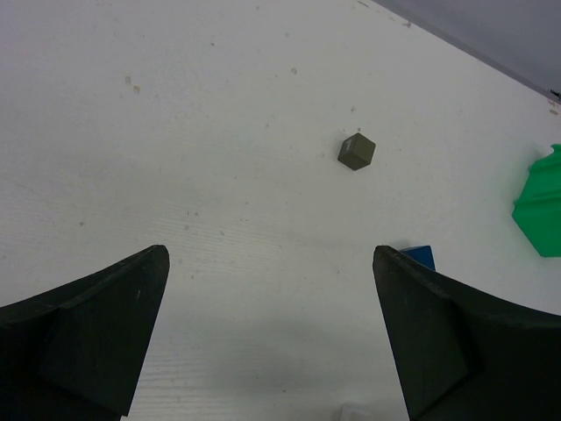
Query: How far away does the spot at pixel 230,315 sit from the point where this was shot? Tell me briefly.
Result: The distance between the lens and the spot at pixel 230,315 is 32.6 centimetres.
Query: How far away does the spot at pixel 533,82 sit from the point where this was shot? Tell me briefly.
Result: The distance between the lens and the spot at pixel 533,82 is 71.1 centimetres.
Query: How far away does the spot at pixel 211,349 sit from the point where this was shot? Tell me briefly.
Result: The distance between the lens and the spot at pixel 211,349 is 31.2 centimetres.
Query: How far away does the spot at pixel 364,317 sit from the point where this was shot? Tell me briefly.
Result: The distance between the lens and the spot at pixel 364,317 is 39.8 centimetres.
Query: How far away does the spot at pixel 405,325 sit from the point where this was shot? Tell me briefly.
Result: The distance between the lens and the spot at pixel 405,325 is 11.2 centimetres.
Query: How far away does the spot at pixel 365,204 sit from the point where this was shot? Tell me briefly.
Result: The distance between the lens and the spot at pixel 365,204 is 42.5 centimetres.
